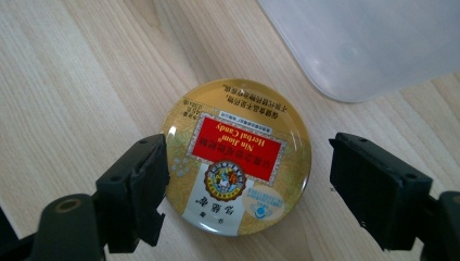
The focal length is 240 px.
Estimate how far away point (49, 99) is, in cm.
12.9
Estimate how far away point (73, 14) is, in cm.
13.4
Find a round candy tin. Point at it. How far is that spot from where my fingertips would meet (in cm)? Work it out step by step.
Where the fingertips would meet: pixel (248, 148), depth ≈ 11.2 cm
Round candy tin: pixel (233, 129), depth ≈ 10.4 cm
Forward = object depth − fingertip depth = 10.4 − 11.2 = -0.8 cm
Right of the fingertips ≈ -0.7 cm
Down from the fingertips ≈ -0.9 cm
Distance = √(forward² + right² + down²) = √((-0.8)² + (-0.7)² + (-0.9)²) = 1.4 cm
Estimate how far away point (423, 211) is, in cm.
6.4
